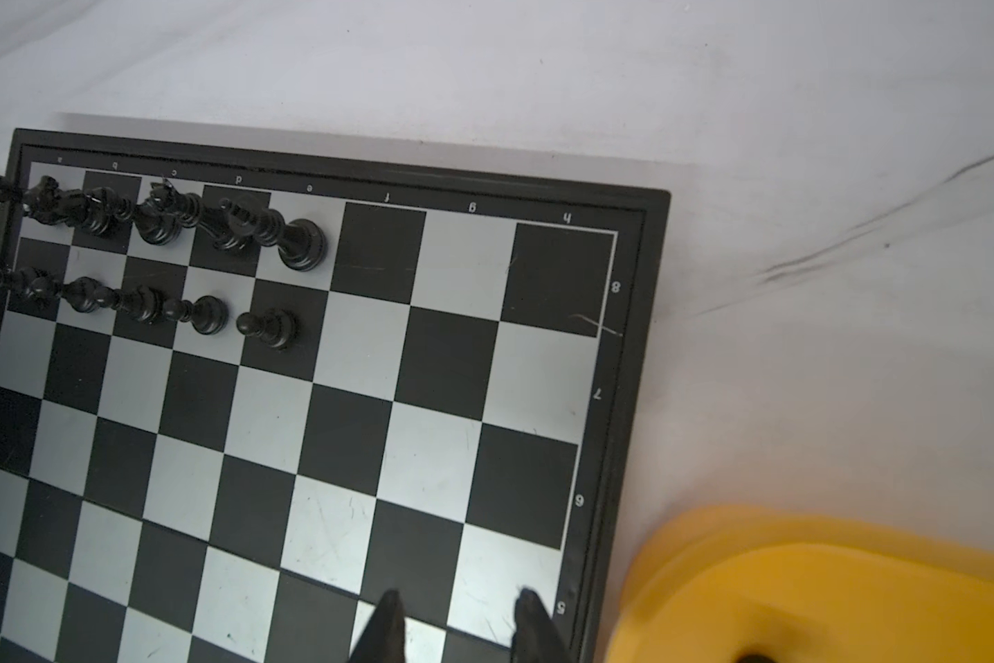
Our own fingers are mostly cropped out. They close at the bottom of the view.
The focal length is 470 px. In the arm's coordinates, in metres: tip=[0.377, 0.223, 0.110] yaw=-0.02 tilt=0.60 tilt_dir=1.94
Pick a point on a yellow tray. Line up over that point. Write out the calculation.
Yellow tray: at (959, 655)
Where the gripper would land: (503, 519)
Gap right in the image ≈ 0.144 m
Gap up in the image ≈ -0.036 m
Image right, in the arm's axes = (cos(yaw), sin(yaw)) = (cos(-0.02), sin(-0.02)) = (1.000, -0.020)
Image up, in the arm's axes = (-sin(yaw), cos(yaw)) = (0.020, 1.000)
Move = gap right · image right + gap up · image up = 0.144 · (1.000, -0.020) + (-0.036) · (0.020, 1.000) = (0.143, -0.039) m
New position = tip + move = (0.377, 0.223) + (0.143, -0.039) = (0.520, 0.184) m
Length of the move = √(0.143² + (-0.039)²) = 0.148 m
Lined up already (within 0.02 m)? 0.148 ≥ 0.02, so no
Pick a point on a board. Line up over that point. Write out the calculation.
Board: at (202, 492)
Where the gripper would land: (503, 519)
Gap right in the image ≈ -0.130 m
Gap up in the image ≈ 0.002 m
Image right, in the arm's axes = (cos(yaw), sin(yaw)) = (cos(-0.02), sin(-0.02)) = (1.000, -0.020)
Image up, in the arm's axes = (-sin(yaw), cos(yaw)) = (0.020, 1.000)
Move = gap right · image right + gap up · image up = -0.130 · (1.000, -0.020) + 0.002 · (0.020, 1.000) = (-0.130, 0.005) m
New position = tip + move = (0.377, 0.223) + (-0.130, 0.005) = (0.247, 0.228) m
Length of the move = √((-0.130)² + 0.005²) = 0.130 m
Lined up already (within 0.02 m)? 0.130 ≥ 0.02, so no
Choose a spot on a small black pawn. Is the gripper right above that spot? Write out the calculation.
Small black pawn: at (271, 328)
Where the gripper would land: (503, 519)
Gap right in the image ≈ -0.088 m
Gap up in the image ≈ 0.066 m
Image right, in the arm's axes = (cos(yaw), sin(yaw)) = (cos(-0.02), sin(-0.02)) = (1.000, -0.020)
Image up, in the arm's axes = (-sin(yaw), cos(yaw)) = (0.020, 1.000)
Move = gap right · image right + gap up · image up = -0.088 · (1.000, -0.020) + 0.066 · (0.020, 1.000) = (-0.087, 0.068) m
New position = tip + move = (0.377, 0.223) + (-0.087, 0.068) = (0.290, 0.291) m
Length of the move = √((-0.087)² + 0.068²) = 0.110 m
Lined up (within 0.02 m)? 0.110 ≥ 0.02, so no
